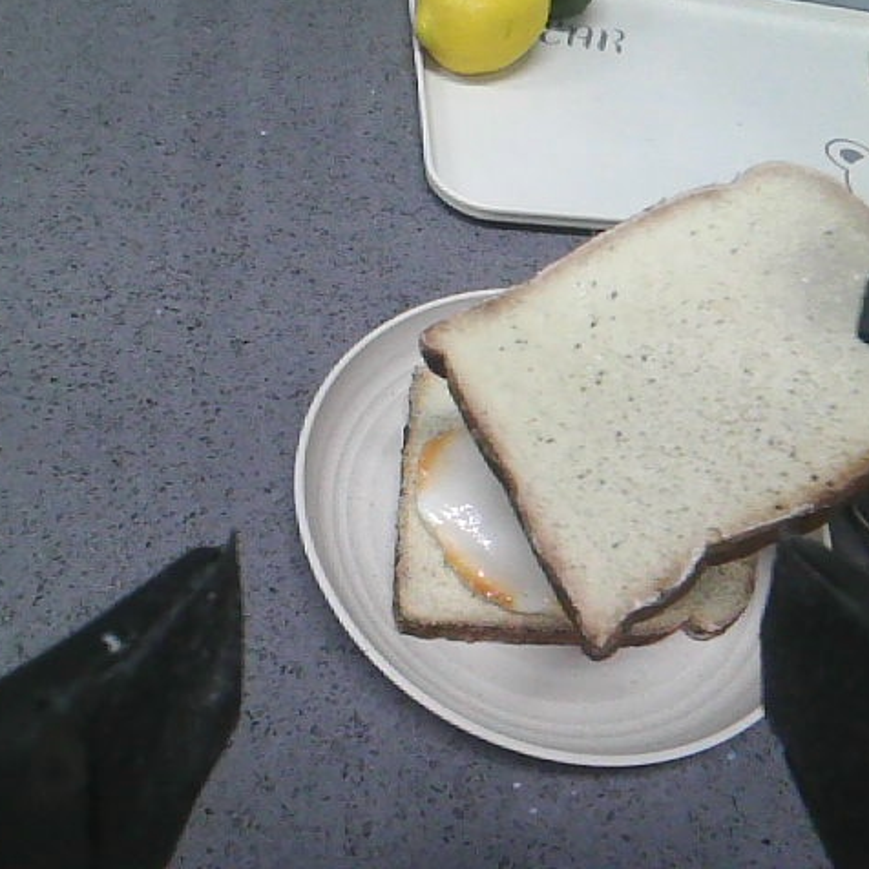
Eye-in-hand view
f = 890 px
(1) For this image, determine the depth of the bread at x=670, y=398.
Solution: 9.4 inches
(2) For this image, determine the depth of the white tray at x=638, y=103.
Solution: 21.4 inches
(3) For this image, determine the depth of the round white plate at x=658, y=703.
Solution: 11.8 inches
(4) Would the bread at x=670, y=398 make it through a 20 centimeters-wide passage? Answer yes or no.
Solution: Yes
